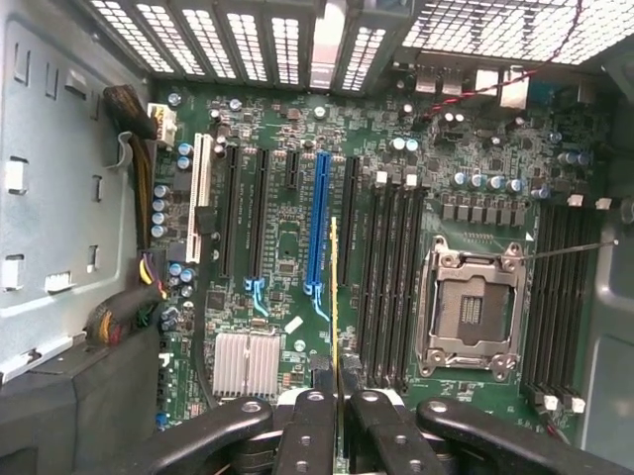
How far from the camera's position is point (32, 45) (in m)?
0.15

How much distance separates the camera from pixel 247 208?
0.892 ft

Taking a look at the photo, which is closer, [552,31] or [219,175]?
[552,31]

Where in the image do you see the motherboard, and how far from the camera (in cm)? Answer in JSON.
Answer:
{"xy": [288, 257], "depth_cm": 27.6}

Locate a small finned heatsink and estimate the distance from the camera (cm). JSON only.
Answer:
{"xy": [246, 365], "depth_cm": 27.1}

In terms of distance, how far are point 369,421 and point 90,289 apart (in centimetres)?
18.0

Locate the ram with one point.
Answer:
[336,298]

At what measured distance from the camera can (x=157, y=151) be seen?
0.879ft

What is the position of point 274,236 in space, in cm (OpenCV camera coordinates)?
(-2.9, -0.5, 27.5)

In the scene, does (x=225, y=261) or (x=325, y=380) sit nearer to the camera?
(x=325, y=380)

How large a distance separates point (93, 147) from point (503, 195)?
26.3cm

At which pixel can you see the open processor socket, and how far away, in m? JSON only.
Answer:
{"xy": [471, 308], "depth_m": 0.279}

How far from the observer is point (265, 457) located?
0.308 feet

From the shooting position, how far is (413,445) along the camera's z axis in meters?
0.08

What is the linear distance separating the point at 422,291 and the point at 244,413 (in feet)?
0.67

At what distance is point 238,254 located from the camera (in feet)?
0.90

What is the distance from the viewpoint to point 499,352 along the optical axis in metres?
0.28

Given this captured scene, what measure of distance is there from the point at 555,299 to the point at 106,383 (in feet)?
0.95

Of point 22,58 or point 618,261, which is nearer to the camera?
point 22,58

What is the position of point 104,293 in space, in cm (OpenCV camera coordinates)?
(-12.3, 3.0, 22.6)

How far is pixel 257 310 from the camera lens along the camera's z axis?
27.6 cm
